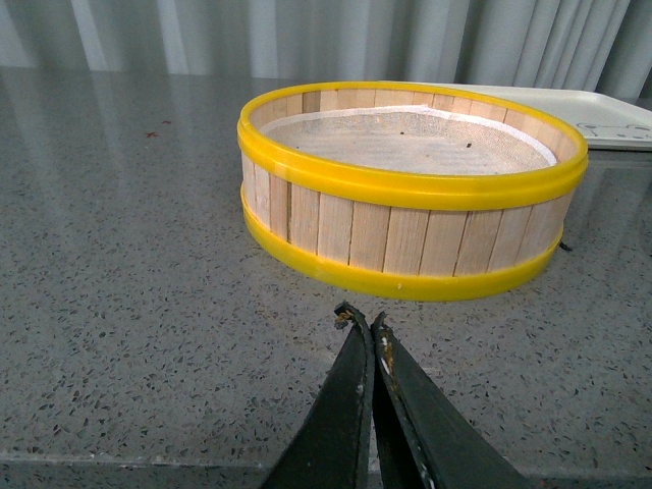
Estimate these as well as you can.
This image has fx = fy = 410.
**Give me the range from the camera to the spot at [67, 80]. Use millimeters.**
Roughly 636 mm from the viewpoint.

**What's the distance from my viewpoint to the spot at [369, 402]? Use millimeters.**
73 mm, roughly.

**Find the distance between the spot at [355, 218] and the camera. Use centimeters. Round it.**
Maybe 19 cm.

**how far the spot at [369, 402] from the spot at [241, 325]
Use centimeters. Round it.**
12 cm

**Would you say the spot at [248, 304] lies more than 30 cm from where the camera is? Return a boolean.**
False

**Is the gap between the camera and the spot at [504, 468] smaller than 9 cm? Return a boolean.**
True

